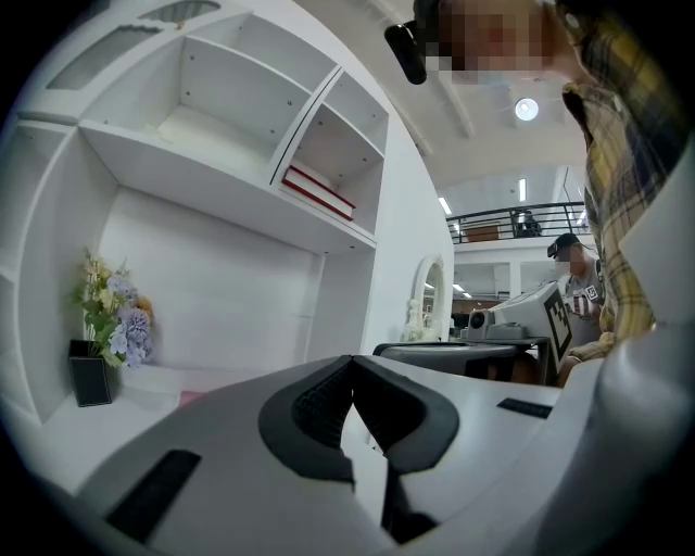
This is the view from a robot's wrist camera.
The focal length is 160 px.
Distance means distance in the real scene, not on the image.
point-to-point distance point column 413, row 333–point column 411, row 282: 35 centimeters.
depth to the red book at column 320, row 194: 30 centimeters.
